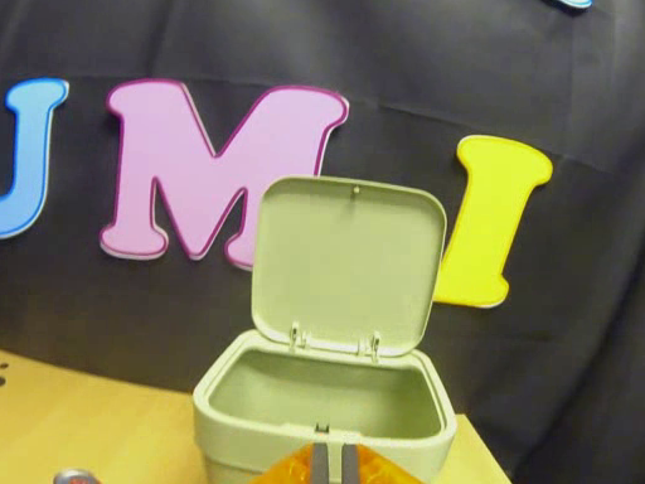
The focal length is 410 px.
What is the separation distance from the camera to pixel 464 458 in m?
0.519

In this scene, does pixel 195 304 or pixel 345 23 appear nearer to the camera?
pixel 345 23

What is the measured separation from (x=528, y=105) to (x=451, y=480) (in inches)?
25.08

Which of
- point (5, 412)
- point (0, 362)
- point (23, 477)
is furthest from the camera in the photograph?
point (0, 362)

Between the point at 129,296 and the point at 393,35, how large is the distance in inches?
23.88

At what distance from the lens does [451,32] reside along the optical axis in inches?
19.50

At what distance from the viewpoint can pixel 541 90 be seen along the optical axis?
0.513m

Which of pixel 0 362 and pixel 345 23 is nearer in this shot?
pixel 345 23

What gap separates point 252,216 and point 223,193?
5.5 cm

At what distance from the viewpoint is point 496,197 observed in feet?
1.833

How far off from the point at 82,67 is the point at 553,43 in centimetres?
72.5

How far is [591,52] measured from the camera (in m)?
0.488

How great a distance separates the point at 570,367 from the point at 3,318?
113.0 cm

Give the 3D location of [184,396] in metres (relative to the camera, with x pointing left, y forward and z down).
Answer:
(0.264, 0.682, 0.325)

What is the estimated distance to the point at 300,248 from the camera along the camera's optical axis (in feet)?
1.296

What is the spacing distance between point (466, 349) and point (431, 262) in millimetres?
328

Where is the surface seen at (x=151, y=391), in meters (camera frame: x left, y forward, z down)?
(0.331, 0.679, 0.318)

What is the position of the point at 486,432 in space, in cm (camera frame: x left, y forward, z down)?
(-33.5, 68.6, 43.2)

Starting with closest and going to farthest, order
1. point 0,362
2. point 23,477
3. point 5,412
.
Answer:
point 23,477, point 5,412, point 0,362

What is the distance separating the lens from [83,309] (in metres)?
0.614

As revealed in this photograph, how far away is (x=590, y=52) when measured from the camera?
488mm

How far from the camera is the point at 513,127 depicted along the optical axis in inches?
20.85
